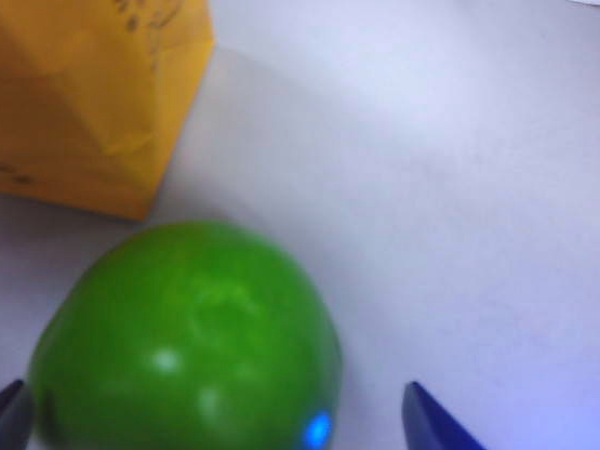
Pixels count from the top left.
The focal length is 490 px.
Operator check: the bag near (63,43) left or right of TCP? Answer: left
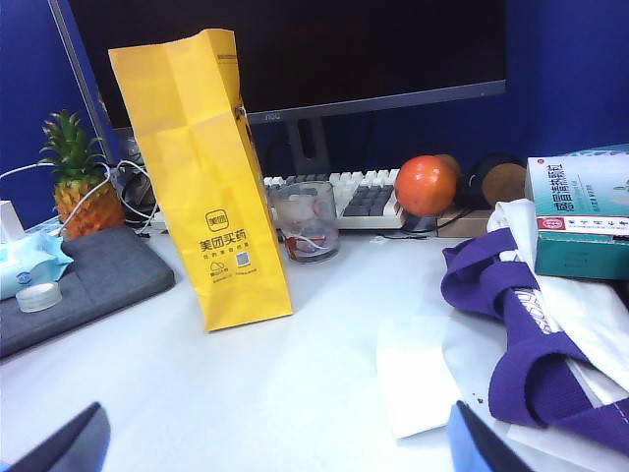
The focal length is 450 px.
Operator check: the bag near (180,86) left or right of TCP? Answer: left
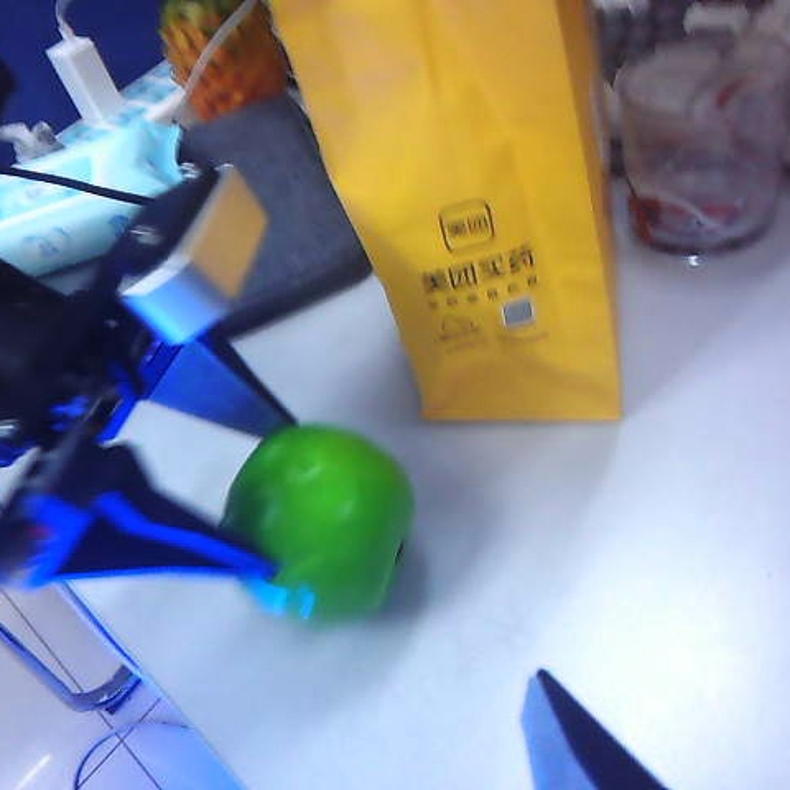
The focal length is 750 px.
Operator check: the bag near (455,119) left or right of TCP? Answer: right
